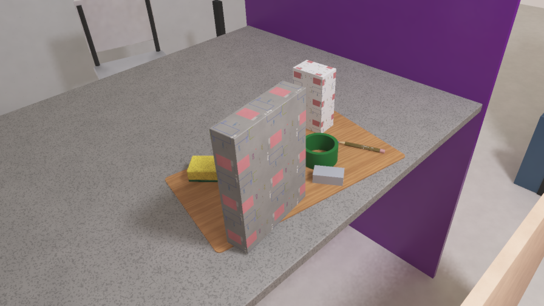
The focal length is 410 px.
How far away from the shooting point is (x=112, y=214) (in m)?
0.927

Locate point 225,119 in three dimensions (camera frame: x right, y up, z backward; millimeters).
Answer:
(-78, 56, -695)

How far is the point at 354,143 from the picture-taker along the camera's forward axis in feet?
3.548

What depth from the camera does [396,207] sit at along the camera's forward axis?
1.699 meters

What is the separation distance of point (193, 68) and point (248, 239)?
907 mm

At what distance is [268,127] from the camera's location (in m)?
0.718

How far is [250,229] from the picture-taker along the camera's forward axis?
78.7 cm

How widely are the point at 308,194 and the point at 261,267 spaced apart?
224 millimetres

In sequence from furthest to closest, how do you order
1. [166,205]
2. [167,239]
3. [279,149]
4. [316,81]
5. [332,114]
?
1. [332,114]
2. [316,81]
3. [166,205]
4. [167,239]
5. [279,149]

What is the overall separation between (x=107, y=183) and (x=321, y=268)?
42.81 inches

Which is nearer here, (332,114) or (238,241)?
(238,241)

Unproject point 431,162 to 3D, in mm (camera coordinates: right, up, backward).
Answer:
(570, -34, -1467)

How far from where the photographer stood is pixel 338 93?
1.329 m

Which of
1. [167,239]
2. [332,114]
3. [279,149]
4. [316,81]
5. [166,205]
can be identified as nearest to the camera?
[279,149]

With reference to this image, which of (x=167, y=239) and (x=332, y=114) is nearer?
(x=167, y=239)

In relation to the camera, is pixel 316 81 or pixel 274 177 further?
pixel 316 81

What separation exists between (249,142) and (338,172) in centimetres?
34.6

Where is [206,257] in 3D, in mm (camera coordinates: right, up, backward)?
(-131, -206, -817)

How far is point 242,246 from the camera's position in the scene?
31.93 inches

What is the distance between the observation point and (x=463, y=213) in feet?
6.631

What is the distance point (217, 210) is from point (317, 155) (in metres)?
0.270

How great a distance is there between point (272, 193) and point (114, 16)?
6.736 ft

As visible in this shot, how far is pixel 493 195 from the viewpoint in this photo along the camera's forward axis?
6.924 feet
